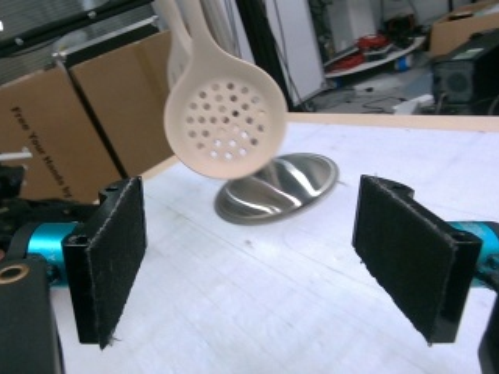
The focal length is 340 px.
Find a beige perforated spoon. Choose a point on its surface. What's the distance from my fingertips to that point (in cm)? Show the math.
Where the fingertips would meet: at (242, 205), depth ≈ 11.2 cm
Beige perforated spoon: at (225, 106), depth ≈ 29.5 cm
Forward = object depth − fingertip depth = 29.5 − 11.2 = 18.3 cm
Right of the fingertips ≈ -0.1 cm
Down from the fingertips ≈ -7.6 cm
Total distance = √(forward² + right² + down²) = √(18.3² + (-0.1)² + (-7.6)²) = 19.8 cm
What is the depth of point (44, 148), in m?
1.79
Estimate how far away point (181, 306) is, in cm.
28.2
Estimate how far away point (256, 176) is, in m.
0.40
